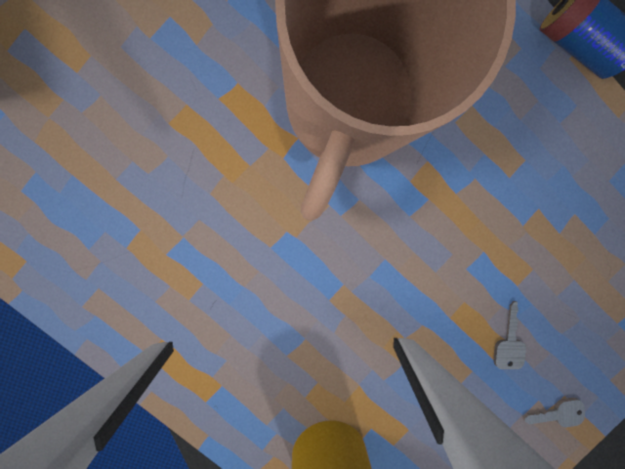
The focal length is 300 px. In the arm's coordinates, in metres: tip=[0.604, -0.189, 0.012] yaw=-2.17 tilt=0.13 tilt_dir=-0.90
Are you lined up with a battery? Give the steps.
Battery: pixel (589, 34)
Where the gripper would land: (290, 278)
Error right in the image ~ 0.171 m
Error up in the image ~ 0.142 m
Image right, in the arm's axes = (cos(yaw), sin(yaw)) = (cos(-2.17), sin(-2.17)) = (-0.564, -0.826)
Image up, in the arm's axes = (-sin(yaw), cos(yaw)) = (0.826, -0.564)
Move = error right * image right + error up * image up = 0.171 * (-0.564, -0.826) + 0.142 * (0.826, -0.564) = (0.021, -0.221) m
Target = tip + move = (0.604, -0.189) + (0.021, -0.221) = (0.625, -0.410) m
Distance to move = sqrt(0.021**2 + (-0.221)**2) = 0.222 m
Lined up (within 0.02 m)? 0.222 >= 0.02, so no
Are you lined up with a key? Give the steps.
Key: pixel (510, 345)
Where the gripper would land: (290, 278)
Error right in the image ~ 0.150 m
Error up in the image ~ -0.050 m
Image right, in the arm's axes = (cos(yaw), sin(yaw)) = (cos(-2.17), sin(-2.17)) = (-0.564, -0.826)
Image up, in the arm's axes = (-sin(yaw), cos(yaw)) = (0.826, -0.564)
Move = error right * image right + error up * image up = 0.150 * (-0.564, -0.826) + (-0.050) * (0.826, -0.564) = (-0.126, -0.096) m
Target = tip + move = (0.604, -0.189) + (-0.126, -0.096) = (0.478, -0.285) m
Distance to move = sqrt((-0.126)**2 + (-0.096)**2) = 0.158 m
Lined up (within 0.02 m)? 0.158 >= 0.02, so no
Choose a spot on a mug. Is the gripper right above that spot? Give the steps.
Mug: pixel (382, 74)
Where the gripper would land: (290, 278)
Error right in the image ~ 0.058 m
Error up in the image ~ 0.127 m
Image right, in the arm's axes = (cos(yaw), sin(yaw)) = (cos(-2.17), sin(-2.17)) = (-0.564, -0.826)
Image up, in the arm's axes = (-sin(yaw), cos(yaw)) = (0.826, -0.564)
Move = error right * image right + error up * image up = 0.058 * (-0.564, -0.826) + 0.127 * (0.826, -0.564) = (0.072, -0.120) m
Target = tip + move = (0.604, -0.189) + (0.072, -0.120) = (0.676, -0.309) m
Distance to move = sqrt(0.072**2 + (-0.120)**2) = 0.140 m
Lined up (within 0.02 m)? 0.140 >= 0.02, so no
